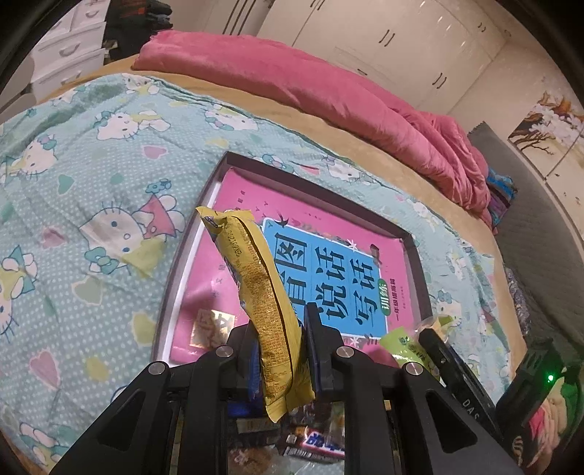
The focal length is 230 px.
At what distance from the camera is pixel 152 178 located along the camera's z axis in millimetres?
203

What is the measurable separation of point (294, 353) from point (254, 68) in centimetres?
55.7

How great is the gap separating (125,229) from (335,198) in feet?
0.81

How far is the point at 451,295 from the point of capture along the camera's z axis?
34.5 cm

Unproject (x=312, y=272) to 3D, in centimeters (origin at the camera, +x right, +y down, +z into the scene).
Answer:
(2.7, 2.3, 23.4)

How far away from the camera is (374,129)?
52.7 centimetres

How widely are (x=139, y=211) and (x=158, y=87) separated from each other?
0.32 m

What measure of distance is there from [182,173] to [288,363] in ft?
0.72

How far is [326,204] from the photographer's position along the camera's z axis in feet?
0.95

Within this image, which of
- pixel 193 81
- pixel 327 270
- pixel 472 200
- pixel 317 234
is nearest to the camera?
pixel 327 270

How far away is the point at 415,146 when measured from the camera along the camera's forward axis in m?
0.59

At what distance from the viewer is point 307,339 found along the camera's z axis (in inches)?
3.78

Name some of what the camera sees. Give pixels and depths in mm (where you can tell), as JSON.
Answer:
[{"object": "pale blue cartoon-cat sheet", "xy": [91, 175]}, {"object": "shallow dark tray", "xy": [328, 196], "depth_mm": 284}, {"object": "rolled pink blanket", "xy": [310, 91], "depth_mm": 442}, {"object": "long yellow snack packet", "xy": [261, 292], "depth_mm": 95}]

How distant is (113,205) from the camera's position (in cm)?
17.1

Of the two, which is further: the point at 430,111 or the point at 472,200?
the point at 430,111

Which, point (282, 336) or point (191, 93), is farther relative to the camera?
point (191, 93)

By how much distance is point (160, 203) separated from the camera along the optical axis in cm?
19.2

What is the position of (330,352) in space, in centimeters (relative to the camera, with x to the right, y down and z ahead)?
(1.7, 4.0, 8.1)
